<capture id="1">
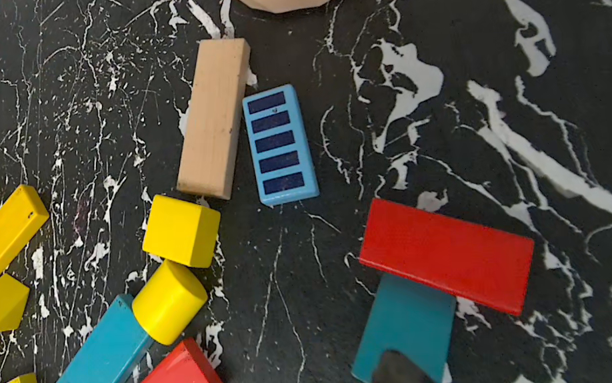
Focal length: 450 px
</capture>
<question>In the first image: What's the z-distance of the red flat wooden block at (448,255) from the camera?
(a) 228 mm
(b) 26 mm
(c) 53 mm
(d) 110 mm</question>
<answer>a</answer>
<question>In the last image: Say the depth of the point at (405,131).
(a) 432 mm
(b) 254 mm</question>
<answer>b</answer>
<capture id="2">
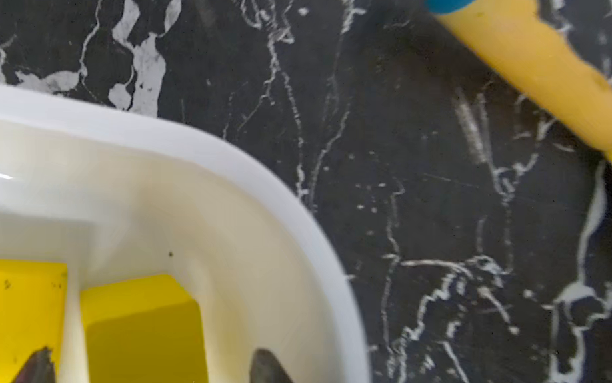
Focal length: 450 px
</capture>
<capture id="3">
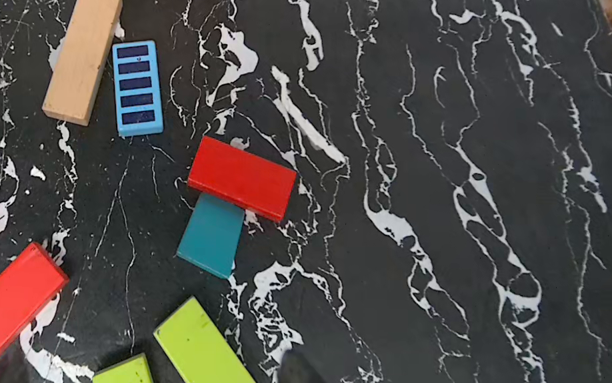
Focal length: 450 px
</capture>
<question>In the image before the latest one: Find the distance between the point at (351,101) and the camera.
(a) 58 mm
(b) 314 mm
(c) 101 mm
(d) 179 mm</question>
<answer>d</answer>
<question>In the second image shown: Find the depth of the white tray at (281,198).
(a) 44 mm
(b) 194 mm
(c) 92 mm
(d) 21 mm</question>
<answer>c</answer>
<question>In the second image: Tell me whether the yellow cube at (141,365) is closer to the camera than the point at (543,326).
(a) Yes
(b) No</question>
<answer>a</answer>
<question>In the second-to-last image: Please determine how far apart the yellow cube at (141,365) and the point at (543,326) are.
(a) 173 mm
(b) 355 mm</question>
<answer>a</answer>
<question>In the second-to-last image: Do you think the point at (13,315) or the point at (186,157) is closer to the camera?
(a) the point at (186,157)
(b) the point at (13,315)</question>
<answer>a</answer>
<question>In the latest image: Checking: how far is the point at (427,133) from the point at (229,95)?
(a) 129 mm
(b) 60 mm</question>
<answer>a</answer>
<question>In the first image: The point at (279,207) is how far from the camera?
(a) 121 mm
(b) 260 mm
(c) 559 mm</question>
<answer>b</answer>
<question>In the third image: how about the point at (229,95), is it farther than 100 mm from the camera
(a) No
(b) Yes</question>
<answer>b</answer>
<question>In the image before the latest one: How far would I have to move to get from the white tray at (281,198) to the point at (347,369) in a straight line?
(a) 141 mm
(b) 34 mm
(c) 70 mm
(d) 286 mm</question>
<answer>b</answer>
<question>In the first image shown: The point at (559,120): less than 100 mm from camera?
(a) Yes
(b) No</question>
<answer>b</answer>
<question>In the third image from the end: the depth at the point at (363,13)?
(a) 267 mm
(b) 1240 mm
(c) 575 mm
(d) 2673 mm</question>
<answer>a</answer>
